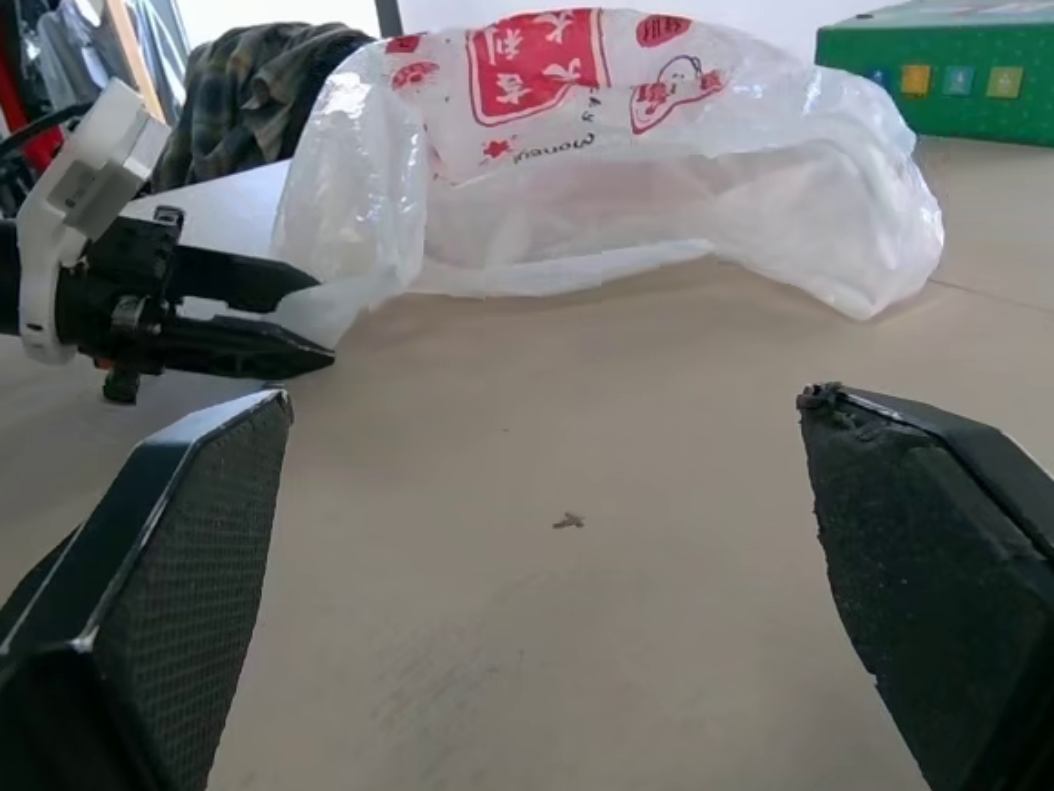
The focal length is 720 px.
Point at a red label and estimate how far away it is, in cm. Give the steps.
Position in the image: (527, 57)
Edge pixels: (470, 75), (604, 56)
Size in pixels = √((604 - 470)² + (75 - 56)²) = 135 px
Physical size ≈ 7.3 cm
Depth = focal length · physical size / size in pixels = 720 · 7.3 / 135 = 38.9 cm
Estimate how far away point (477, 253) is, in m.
0.357
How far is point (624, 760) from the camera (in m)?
0.144
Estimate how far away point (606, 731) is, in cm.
15.1
